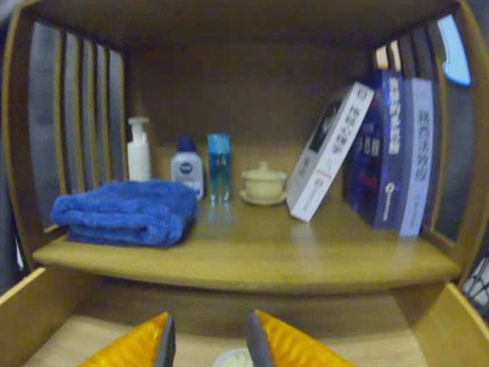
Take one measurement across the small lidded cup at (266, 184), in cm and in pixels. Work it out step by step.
Physical size ≈ 7.6 cm
Edges: (242, 179), (284, 188)
Size in pixels = √((284 − 242)² + (188 − 179)²) = 43 px
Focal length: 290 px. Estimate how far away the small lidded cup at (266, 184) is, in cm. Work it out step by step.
Distance from the camera = focal length × physical size / size in pixels = 290 × 7.6 / 43 = 51.3 cm
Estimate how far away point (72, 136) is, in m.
0.408
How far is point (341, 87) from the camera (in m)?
0.497
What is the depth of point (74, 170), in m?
0.418
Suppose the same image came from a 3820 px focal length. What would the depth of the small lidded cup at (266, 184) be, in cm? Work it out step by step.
Distance from the camera = focal length × physical size / size in pixels = 3820 × 7.6 / 43 = 675.2 cm
